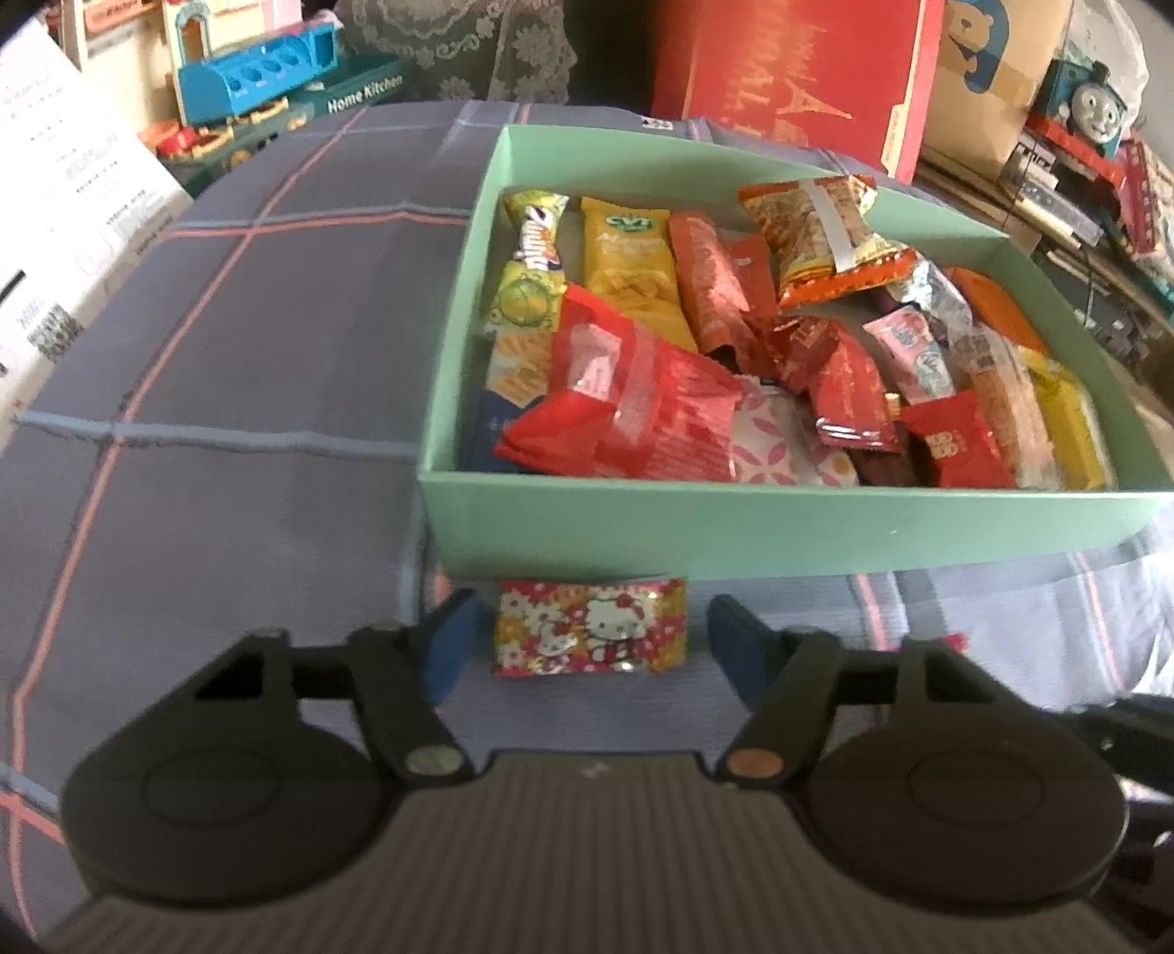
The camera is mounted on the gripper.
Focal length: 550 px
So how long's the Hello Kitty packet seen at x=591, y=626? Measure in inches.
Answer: 2.2 in
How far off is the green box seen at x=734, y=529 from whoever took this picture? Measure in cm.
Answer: 14.8 cm
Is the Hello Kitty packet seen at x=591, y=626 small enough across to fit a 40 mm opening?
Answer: yes
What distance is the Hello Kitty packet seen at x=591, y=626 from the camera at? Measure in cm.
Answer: 15.0 cm
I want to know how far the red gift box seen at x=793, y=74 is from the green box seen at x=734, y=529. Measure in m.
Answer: 0.616 m
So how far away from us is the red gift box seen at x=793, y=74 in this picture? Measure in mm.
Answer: 482 mm
